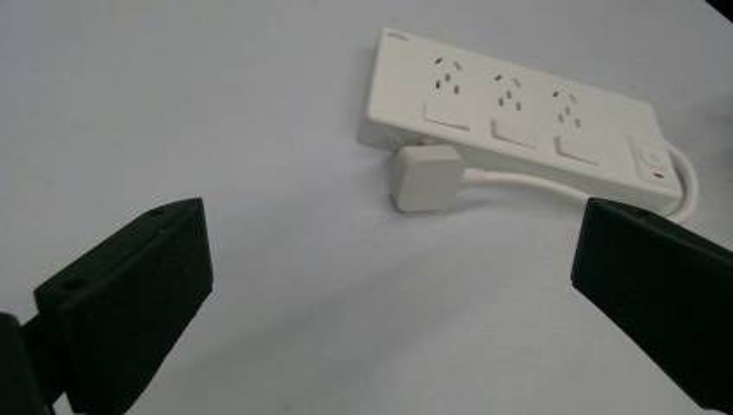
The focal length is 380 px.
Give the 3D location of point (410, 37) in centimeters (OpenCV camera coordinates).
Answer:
(3.0, -11.9, 26.0)

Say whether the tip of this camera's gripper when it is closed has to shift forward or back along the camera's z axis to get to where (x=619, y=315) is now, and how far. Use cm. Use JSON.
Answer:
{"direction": "back", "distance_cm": 2.9}

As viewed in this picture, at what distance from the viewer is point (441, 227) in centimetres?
22.0

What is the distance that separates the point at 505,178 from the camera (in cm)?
22.2

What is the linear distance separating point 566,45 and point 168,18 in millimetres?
327

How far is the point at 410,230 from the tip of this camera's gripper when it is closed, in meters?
0.105

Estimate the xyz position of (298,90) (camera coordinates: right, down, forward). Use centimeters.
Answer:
(-4.5, -7.7, 24.8)

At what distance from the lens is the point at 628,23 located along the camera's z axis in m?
0.384

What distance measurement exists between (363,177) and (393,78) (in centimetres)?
6.7

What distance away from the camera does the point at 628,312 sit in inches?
3.15

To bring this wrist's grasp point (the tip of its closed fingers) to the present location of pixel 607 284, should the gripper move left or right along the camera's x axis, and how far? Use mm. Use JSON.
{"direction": "right", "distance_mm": 45}

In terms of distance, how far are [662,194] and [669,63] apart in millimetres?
215

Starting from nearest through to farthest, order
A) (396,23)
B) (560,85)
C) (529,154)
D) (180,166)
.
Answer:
(180,166), (529,154), (560,85), (396,23)

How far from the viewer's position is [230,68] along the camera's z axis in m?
0.244

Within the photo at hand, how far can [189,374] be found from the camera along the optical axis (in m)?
0.161

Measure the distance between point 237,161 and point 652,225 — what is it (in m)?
0.193

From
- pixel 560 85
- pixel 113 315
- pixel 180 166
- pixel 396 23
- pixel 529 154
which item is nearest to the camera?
pixel 113 315

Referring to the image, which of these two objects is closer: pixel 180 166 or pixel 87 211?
pixel 87 211

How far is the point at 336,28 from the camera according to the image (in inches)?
11.19

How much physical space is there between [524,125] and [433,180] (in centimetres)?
8.3

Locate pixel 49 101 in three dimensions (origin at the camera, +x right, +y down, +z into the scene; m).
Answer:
(-0.175, -0.059, 0.206)

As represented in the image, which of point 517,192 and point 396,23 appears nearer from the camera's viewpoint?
point 517,192

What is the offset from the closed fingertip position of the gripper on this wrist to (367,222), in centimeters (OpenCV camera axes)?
(-1.0, 0.6, 10.1)

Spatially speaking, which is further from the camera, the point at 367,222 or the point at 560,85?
the point at 560,85

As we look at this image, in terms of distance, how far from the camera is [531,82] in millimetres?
263

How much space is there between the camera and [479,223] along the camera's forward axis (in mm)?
226

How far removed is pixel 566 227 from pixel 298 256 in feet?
0.558
